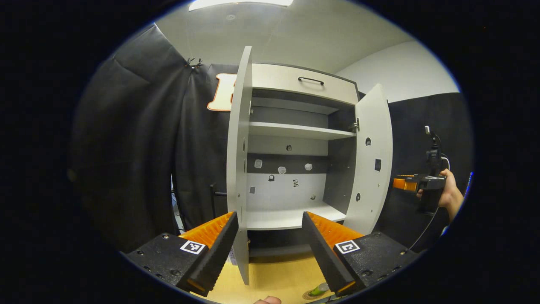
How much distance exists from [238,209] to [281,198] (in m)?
0.561

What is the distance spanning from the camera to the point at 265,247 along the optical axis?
1.693 feet

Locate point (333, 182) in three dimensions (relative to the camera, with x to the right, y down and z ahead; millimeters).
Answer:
(348, 189, 679)

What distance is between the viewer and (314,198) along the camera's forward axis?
2.498ft

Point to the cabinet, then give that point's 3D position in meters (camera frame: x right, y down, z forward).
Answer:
(296, 169), at (0.148, 0.107, 0.737)

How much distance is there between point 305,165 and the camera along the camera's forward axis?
746mm

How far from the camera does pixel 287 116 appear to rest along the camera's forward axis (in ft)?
2.373

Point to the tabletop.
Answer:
(275, 275)

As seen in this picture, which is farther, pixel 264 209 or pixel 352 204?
pixel 264 209

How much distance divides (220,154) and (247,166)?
7.66 inches

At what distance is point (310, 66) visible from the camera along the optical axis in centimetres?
178.4

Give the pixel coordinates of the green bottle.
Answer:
[319,290]

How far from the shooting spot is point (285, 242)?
1.851ft

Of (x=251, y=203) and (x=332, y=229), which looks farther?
(x=251, y=203)

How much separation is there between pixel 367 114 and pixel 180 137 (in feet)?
3.052

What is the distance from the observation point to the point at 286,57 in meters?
1.631

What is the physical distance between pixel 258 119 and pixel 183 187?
0.615 m

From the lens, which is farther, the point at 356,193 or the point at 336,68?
the point at 336,68

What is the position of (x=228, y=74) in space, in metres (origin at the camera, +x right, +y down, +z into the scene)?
(-0.268, -0.567, 0.716)

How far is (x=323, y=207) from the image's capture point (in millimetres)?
664
